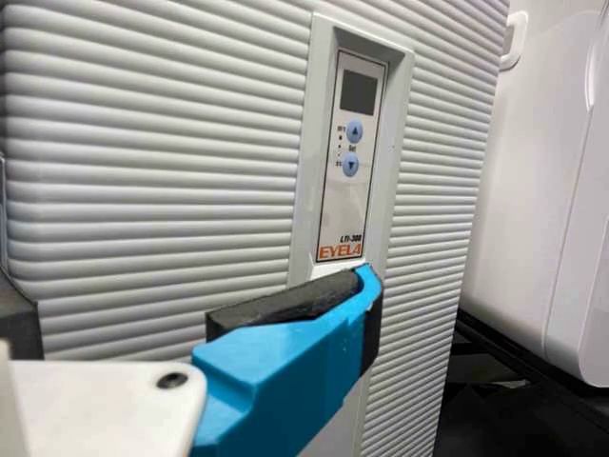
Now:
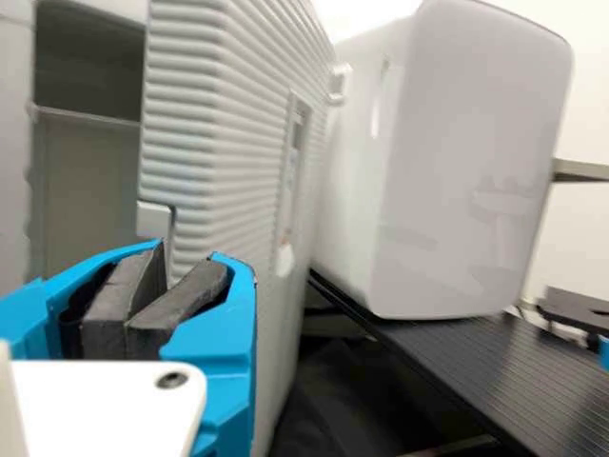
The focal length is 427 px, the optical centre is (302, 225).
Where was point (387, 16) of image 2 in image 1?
out of view
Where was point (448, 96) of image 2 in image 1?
out of view
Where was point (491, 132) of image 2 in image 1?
out of view
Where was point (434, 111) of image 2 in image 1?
out of view
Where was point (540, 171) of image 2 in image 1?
out of view
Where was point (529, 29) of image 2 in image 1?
out of view
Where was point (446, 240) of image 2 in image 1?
out of view
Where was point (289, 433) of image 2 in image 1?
out of view
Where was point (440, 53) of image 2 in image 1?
out of view
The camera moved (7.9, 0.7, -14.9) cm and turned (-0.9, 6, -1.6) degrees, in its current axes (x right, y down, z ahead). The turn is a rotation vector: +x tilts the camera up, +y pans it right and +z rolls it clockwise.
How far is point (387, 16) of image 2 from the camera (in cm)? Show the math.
In image 1: out of view, so can't triangulate
Depth by eye ≈ 42.3 cm
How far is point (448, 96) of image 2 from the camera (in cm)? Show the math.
In image 1: out of view, so can't triangulate
Depth by eye ≈ 42.3 cm
